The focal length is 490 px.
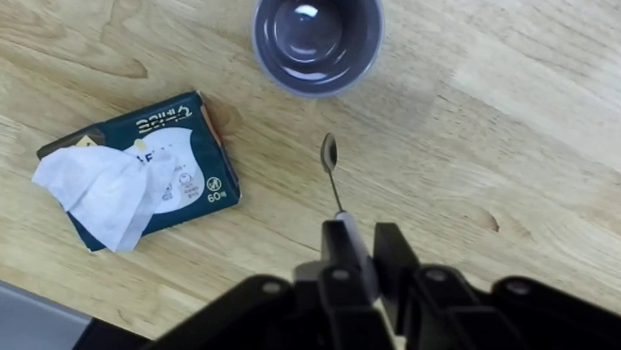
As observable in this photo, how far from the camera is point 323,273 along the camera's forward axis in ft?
0.424

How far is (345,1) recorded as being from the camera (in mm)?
380

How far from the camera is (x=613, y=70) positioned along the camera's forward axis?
1.525 feet

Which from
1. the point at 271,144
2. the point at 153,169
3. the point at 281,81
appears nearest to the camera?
the point at 281,81

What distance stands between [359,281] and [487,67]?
1.255 feet

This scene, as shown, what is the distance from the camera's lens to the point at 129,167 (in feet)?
1.425

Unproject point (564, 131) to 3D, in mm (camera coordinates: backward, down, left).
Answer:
(-479, -40, -236)

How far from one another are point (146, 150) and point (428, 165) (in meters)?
0.265

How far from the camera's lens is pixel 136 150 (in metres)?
0.435

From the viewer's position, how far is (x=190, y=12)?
0.428 meters

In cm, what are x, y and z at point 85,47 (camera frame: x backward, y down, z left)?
(-43.0, -11.4, 20.1)

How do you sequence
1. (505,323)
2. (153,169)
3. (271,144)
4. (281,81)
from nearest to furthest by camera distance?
(505,323) < (281,81) < (153,169) < (271,144)

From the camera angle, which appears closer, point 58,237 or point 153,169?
point 153,169

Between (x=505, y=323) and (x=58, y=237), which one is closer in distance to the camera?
(x=505, y=323)

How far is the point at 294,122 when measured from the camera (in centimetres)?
46.1

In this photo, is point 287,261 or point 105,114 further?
point 287,261

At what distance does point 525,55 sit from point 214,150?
28.8 centimetres

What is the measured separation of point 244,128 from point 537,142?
27.5cm

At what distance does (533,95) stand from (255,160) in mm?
262

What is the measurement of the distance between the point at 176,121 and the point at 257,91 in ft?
0.260

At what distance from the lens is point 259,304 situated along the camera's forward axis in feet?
0.364

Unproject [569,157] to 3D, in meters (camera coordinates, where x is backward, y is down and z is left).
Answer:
(-0.487, -0.016, -0.245)

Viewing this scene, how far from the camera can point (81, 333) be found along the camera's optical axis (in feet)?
3.793
